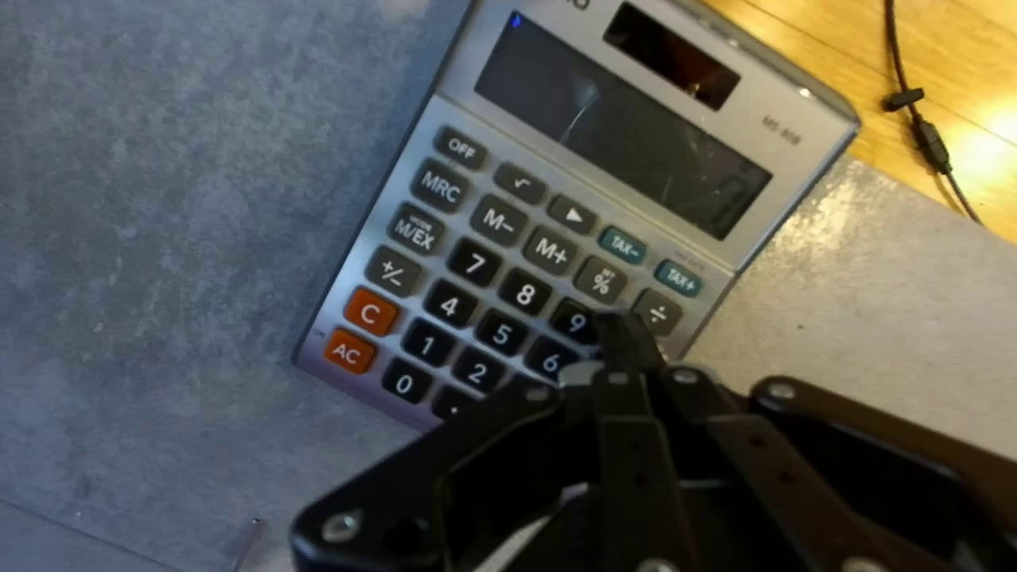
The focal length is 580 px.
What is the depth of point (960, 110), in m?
0.988
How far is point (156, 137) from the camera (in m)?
0.175
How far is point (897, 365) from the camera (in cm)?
19.5
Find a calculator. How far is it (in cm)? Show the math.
Location: (520, 187)
Endpoints: (405, 137), (721, 300)
Size in the image = √((721 − 405)² + (300 − 137)²) = 356 px
Physical size ≈ 10.3 cm
Distance = focal length × physical size / size in the image = 580 × 10.3 / 356 = 16.8 cm
